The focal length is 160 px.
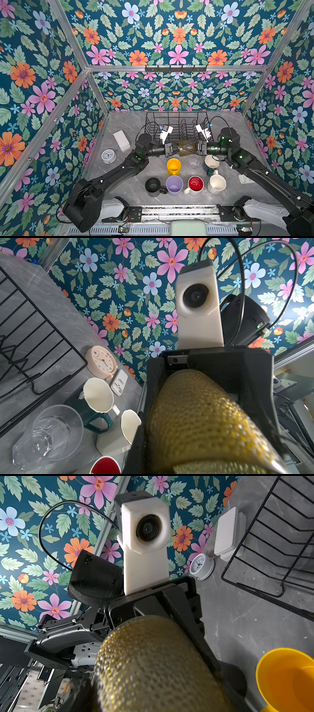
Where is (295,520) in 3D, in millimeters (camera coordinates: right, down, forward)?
(322, -159, 376)

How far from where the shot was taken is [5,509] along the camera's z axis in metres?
0.540

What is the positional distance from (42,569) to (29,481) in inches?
11.15

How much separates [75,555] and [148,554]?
60.3cm

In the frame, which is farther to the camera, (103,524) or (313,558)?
(103,524)

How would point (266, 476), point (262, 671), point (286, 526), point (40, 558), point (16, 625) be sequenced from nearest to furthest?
point (262, 671) → point (286, 526) → point (266, 476) → point (40, 558) → point (16, 625)

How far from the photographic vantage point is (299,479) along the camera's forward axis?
0.406m

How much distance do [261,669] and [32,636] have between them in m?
0.815

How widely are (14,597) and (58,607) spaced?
161 mm

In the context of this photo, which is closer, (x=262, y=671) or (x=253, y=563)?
(x=262, y=671)

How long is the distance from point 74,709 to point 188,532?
29.49 inches

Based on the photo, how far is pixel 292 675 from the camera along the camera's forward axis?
10.81 inches

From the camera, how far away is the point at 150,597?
0.474ft

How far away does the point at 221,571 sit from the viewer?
0.537 metres

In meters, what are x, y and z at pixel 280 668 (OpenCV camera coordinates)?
(0.201, 0.115, 0.261)

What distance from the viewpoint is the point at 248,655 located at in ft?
1.192

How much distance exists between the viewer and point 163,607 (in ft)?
0.493

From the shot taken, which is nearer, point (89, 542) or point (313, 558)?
point (313, 558)

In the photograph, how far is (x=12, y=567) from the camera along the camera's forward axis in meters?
0.596

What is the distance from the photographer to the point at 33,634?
67.6cm

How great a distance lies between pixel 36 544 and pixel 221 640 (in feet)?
2.364

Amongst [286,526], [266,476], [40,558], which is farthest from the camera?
[40,558]

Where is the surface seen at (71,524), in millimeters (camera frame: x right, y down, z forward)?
(-327, -250, 600)
